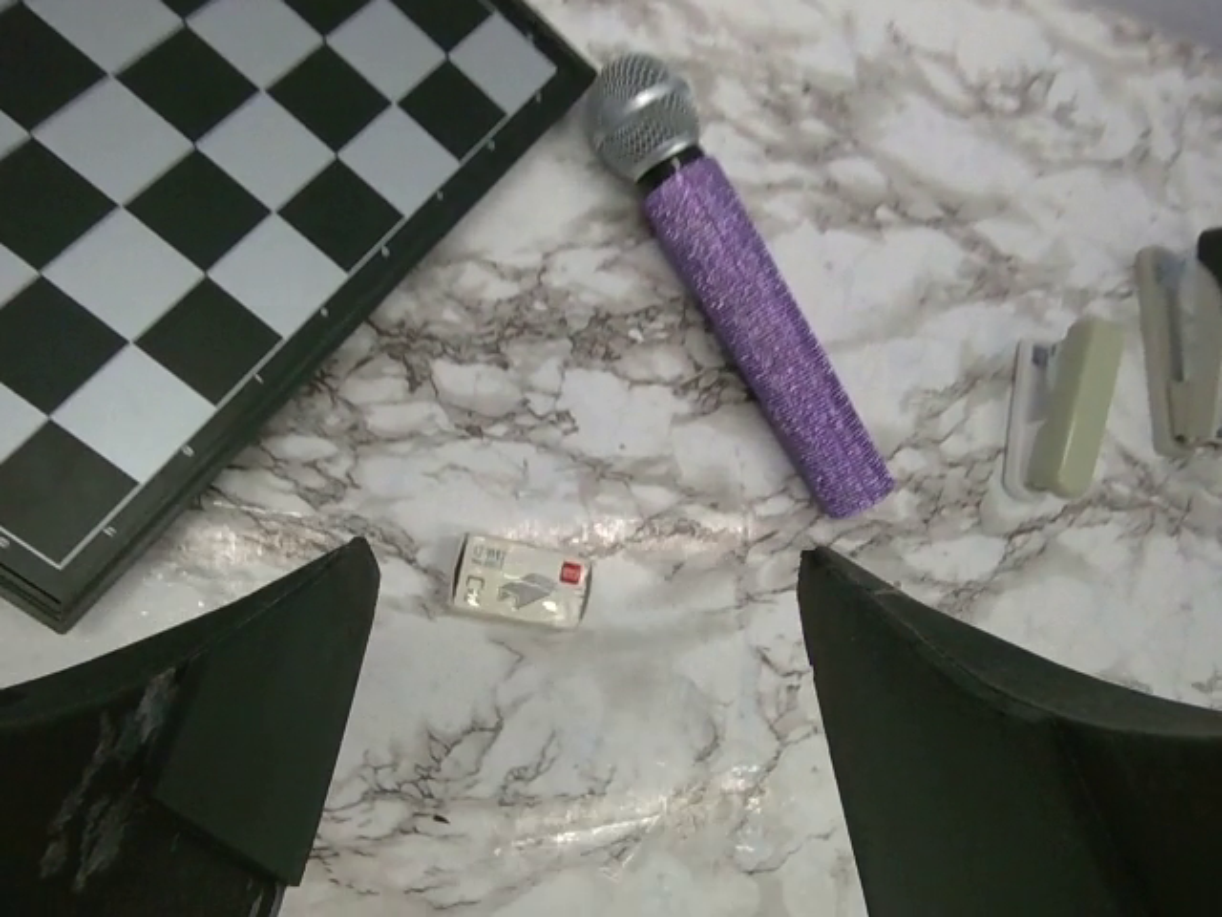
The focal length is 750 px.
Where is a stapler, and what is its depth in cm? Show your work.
Pixel: (1066, 377)
Endpoints: (1051, 494), (1072, 327)
Apparent span = sqrt((1072 - 1051)^2 + (494 - 327)^2) = 168 px
Physical span: about 10.0 cm
Distance = focal length * physical span / apparent span = 750 * 10.0 / 168 = 44.6 cm
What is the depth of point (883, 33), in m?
0.47
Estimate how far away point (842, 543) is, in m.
0.39
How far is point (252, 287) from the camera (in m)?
0.28
